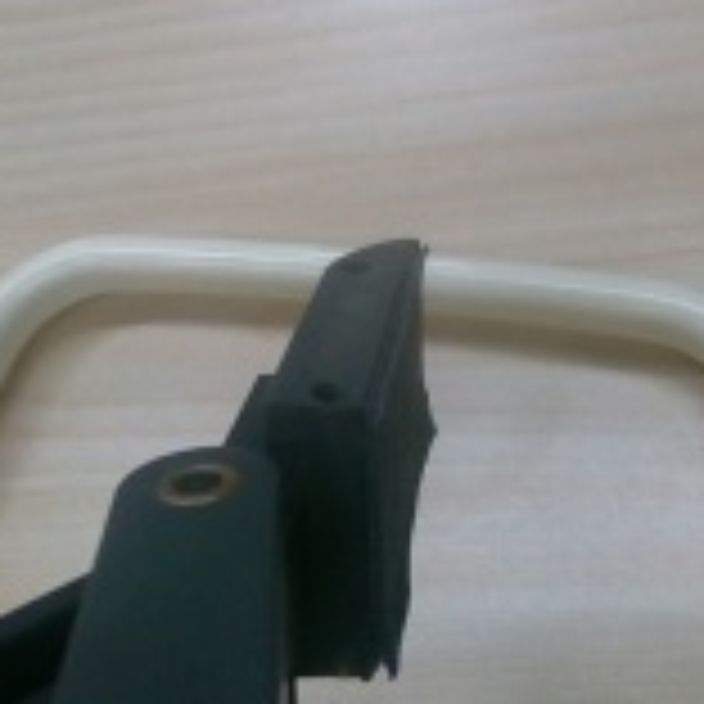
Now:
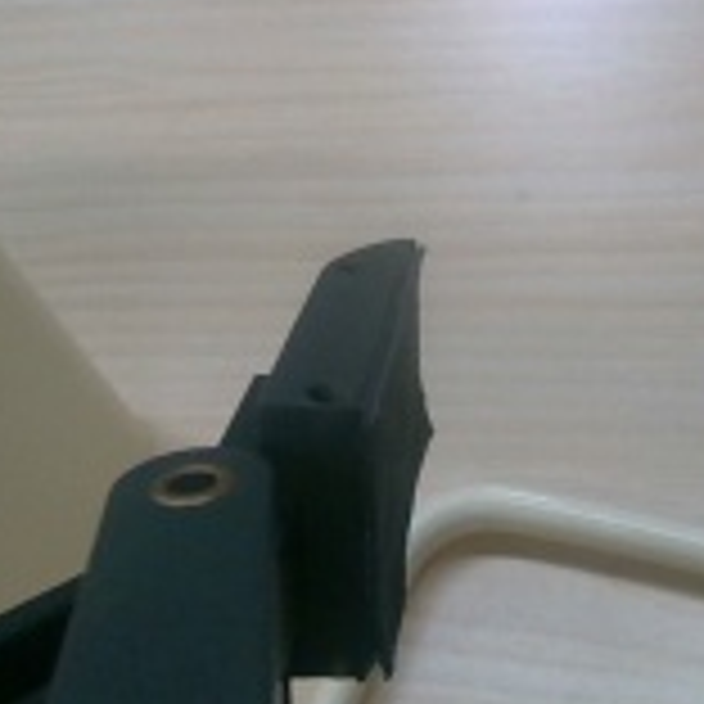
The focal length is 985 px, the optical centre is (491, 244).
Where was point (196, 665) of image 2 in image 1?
on the gripper
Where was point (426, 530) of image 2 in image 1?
[41, 307]
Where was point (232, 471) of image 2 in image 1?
on the gripper
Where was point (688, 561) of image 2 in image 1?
hidden
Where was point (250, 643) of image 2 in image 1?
on the gripper
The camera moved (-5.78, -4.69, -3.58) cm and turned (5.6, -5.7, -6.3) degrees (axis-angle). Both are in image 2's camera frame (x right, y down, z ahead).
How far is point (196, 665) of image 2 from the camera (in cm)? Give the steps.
Same point in image 1: it moves with the camera, so can't triangulate
Depth ≈ 5.3 cm
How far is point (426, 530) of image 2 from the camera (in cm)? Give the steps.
Same point in image 1: (41, 307)
Lens distortion: small
Corrected for the turn = (41, 307) rotated by (-5.6, 5.7, 6.3) degrees = (142, 357)
Disparity in x = 142 − 426 = -284 px
Pixels from centre = 142 − 491 = -349 px
Depth = (focal length × move right − pixels from centre × move ahead) / disparity = (985 × (-5.78) − (-349) × (-3.58)) / (-284) = (-5693.3 − 1249.42) / (-284) = -6942.72 / (-284) = 24.4 cm
